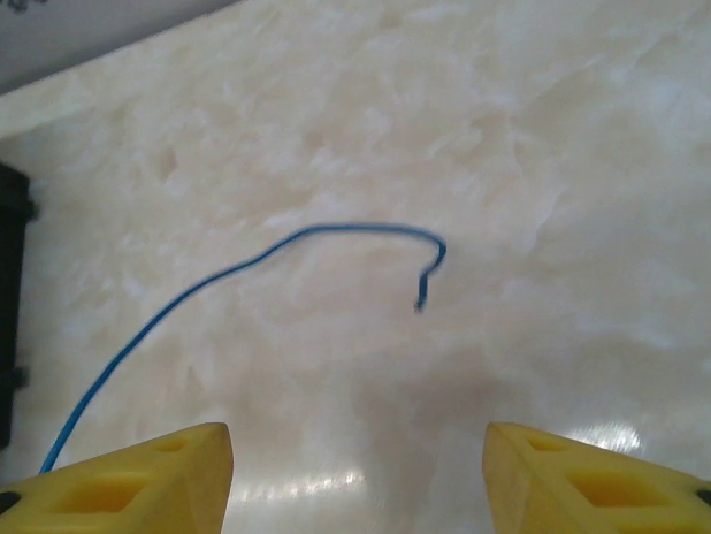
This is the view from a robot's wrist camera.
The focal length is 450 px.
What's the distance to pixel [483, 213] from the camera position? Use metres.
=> 0.185
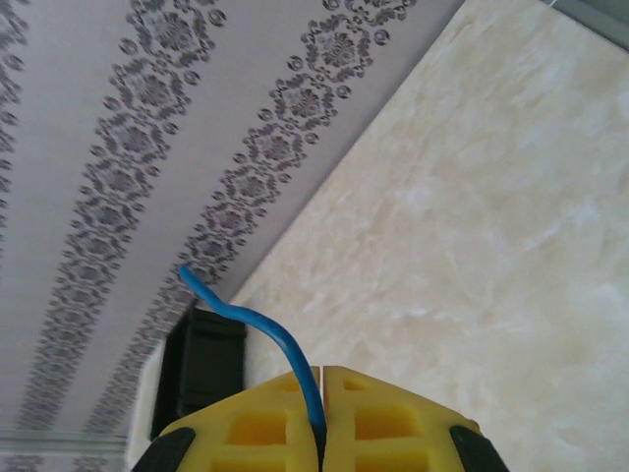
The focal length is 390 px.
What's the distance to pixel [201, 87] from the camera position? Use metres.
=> 0.363
